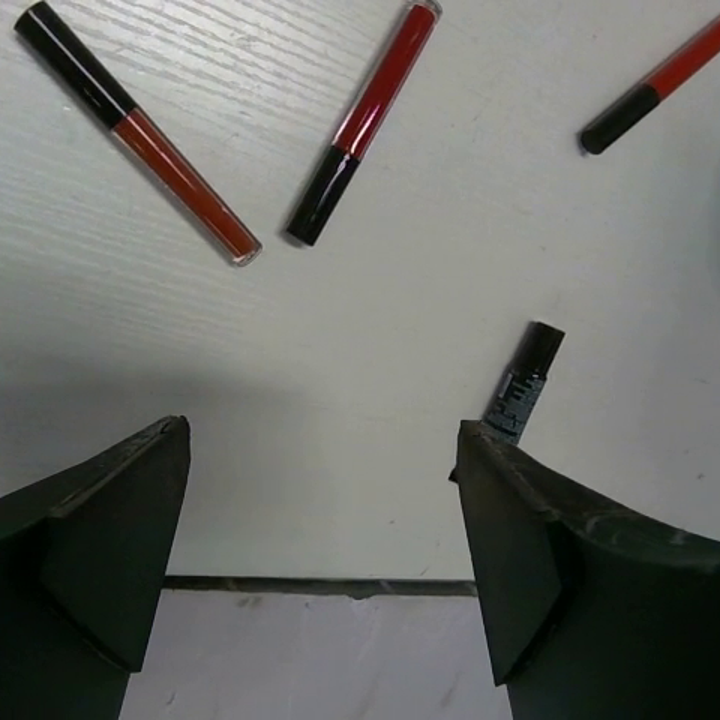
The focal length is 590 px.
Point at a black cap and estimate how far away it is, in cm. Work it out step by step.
Location: (41, 26)
Opposite edges: (61, 76), (89, 51)
Size in the image = √((89 - 61)² + (76 - 51)²) = 38 px
Real size ≈ 1.2 cm
Distance from the camera = focal length · real size / size in the image = 590 · 1.2 / 38 = 18.6 cm
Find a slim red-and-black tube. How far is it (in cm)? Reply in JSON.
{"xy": [644, 98], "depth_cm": 27.6}
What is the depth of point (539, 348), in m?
0.30
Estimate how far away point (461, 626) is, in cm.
36.3
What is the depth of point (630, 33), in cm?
27.4
